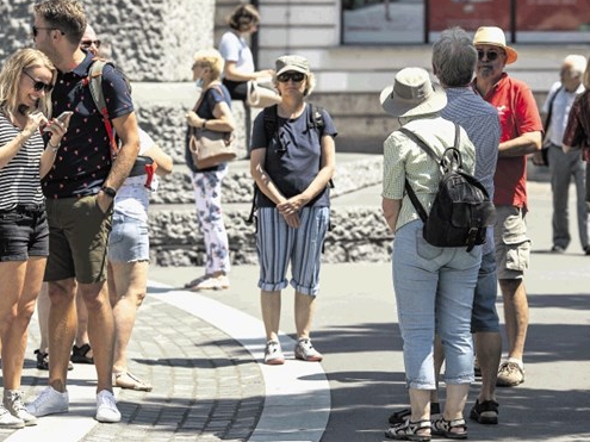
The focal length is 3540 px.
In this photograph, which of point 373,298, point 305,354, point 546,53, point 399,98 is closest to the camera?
point 399,98

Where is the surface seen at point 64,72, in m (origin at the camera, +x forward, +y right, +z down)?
(16.27, -1.06, -0.68)

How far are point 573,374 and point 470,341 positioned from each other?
323cm

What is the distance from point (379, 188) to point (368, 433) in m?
19.3

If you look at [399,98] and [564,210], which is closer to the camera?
[399,98]

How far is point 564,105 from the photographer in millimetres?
31949

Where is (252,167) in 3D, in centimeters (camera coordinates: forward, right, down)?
(1989, -24, -30)

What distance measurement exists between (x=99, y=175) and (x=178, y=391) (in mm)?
1845

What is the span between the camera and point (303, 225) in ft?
65.3

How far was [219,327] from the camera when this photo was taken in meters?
22.1

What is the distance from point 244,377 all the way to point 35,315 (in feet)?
15.0

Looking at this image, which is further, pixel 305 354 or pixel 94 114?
pixel 305 354

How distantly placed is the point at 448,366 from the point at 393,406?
4.92ft

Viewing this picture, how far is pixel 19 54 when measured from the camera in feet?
51.9

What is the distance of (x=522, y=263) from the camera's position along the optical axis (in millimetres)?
18040

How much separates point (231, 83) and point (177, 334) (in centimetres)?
1021

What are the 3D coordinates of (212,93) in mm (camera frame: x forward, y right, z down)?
(25627, -595, -923)

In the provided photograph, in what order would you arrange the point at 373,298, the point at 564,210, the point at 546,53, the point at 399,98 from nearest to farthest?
the point at 399,98 → the point at 373,298 → the point at 564,210 → the point at 546,53

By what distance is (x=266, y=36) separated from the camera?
57807mm

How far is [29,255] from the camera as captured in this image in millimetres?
15939

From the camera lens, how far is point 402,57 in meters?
56.8

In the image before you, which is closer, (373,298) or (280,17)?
(373,298)

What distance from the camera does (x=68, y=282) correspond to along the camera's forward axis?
1656 cm
